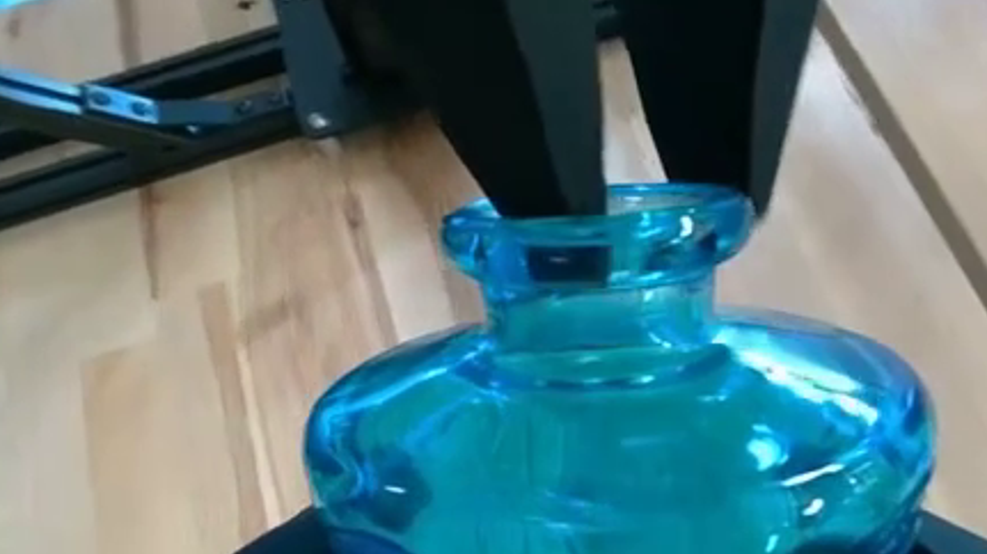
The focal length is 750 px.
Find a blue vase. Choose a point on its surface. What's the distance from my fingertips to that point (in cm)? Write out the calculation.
Where the fingertips would meet: at (596, 516), depth ~ 10.9 cm
Blue vase: at (619, 468), depth ~ 6.6 cm
Forward = object depth - fingertip depth = 6.6 - 10.9 = -4.3 cm
Right of the fingertips ~ -0.2 cm
Down from the fingertips ~ -1.1 cm
Distance = sqrt(forward**2 + right**2 + down**2) = sqrt((-4.3)**2 + (-0.2)**2 + (-1.1)**2) = 4.4 cm
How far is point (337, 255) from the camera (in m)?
0.426
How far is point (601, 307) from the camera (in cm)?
7.4
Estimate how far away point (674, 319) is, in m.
0.075
